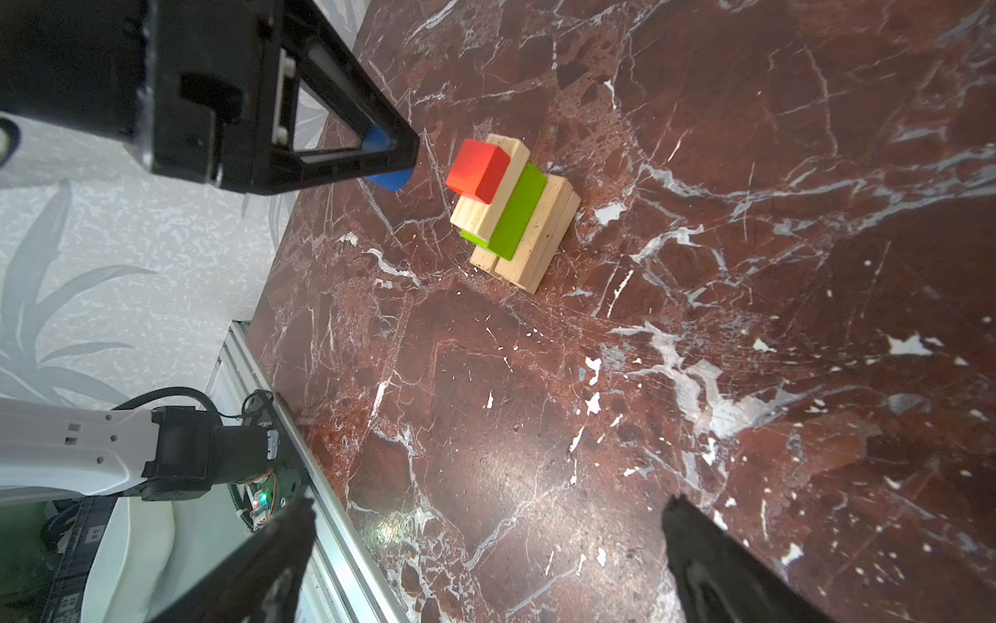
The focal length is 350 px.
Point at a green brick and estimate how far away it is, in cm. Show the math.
Position in the image: (517, 213)
Endpoints: (484, 248), (547, 182)
Apparent size = √((547 − 484)² + (248 − 182)²) = 91 px
Physical size ≈ 6.6 cm
Distance = focal length × physical size / apparent size = 350 × 6.6 / 91 = 25.4 cm
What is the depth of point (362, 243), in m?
0.441
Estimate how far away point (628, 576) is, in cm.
19.8
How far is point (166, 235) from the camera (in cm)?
57.4
